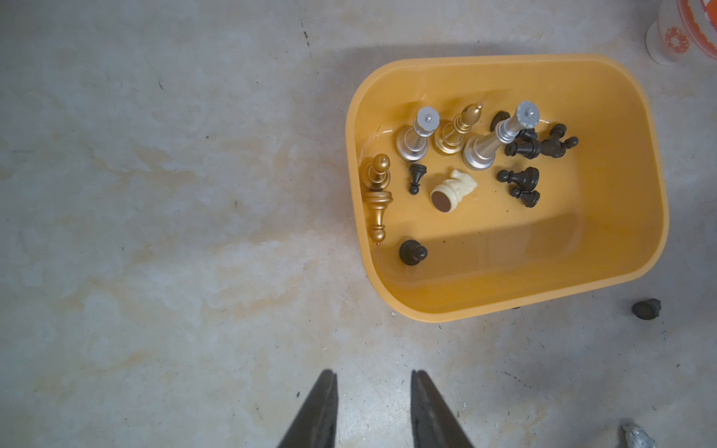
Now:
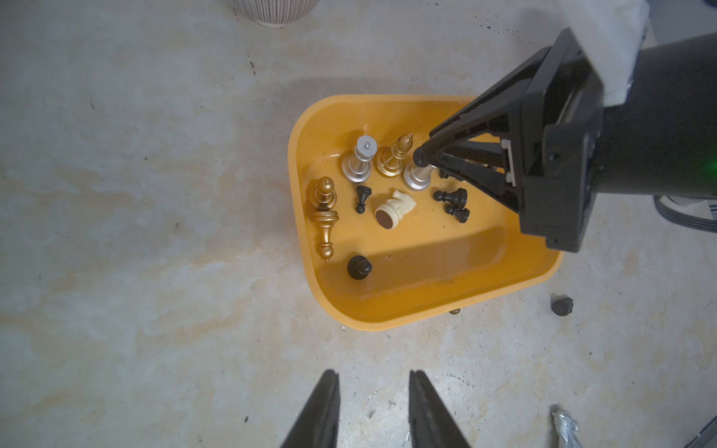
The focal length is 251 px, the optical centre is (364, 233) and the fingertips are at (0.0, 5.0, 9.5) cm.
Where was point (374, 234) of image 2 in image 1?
[428, 217]
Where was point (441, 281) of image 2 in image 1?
[502, 272]
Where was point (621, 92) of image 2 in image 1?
out of view
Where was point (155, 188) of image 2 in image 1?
[215, 167]
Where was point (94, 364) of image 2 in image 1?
[168, 330]
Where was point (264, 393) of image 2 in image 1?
[314, 371]
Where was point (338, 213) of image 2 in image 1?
[392, 194]
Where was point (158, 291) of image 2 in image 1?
[220, 267]
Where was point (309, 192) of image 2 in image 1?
[362, 171]
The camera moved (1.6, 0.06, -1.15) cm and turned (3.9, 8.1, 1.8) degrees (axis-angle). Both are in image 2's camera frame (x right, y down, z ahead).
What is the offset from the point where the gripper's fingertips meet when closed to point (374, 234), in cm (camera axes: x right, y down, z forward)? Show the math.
Match in image 1: (428, 217)
Lens distortion: small
Without the rotation = (428, 217) rotated by (-3.9, -8.1, -1.8) degrees = (391, 233)
Shift in x = 391 - 374 = 17 px
Pixels from centre = 391 - 364 = 27 px
Depth = (focal length * move right - pixels from centre * move ahead) / shift = (251 * 1.6 - 27 * (-1.15)) / 17 = (401.6 - (-31.05)) / 17 = 432.65 / 17 = 25.4 cm
Right of the camera = (x - centre x) * depth / focal length = (374 - 364) * 25.4 / 251 = 1.0 cm
Down from the camera = (y - centre y) * depth / focal length = (234 - 233) * 25.4 / 251 = 0.1 cm
From the fingertips = (right, down, depth) - fingertips = (1.0, 0.1, 25.4) - (0.0, 5.0, 9.5) = (1.0, -4.9, 15.9) cm
Between the fingers? no
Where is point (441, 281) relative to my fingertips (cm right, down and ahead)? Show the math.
Match in image 1: (502, 272)
Lens distortion: small
Without the rotation = (502, 272) rotated by (-3.9, -8.1, -1.8) degrees = (461, 283)
Shift in x = 461 - 441 = 20 px
Pixels from centre = 461 - 364 = 97 px
Depth = (focal length * move right - pixels from centre * move ahead) / shift = (251 * 1.6 - 97 * (-1.15)) / 20 = (401.6 - (-111.55)) / 20 = 513.15 / 20 = 25.7 cm
Right of the camera ~ 7.9 cm
Down from the camera ~ 4.6 cm
From the fingertips = (right, down, depth) - fingertips = (7.9, 4.6, 25.7) - (0.0, 5.0, 9.5) = (7.9, -0.4, 16.2) cm
Between the fingers? no
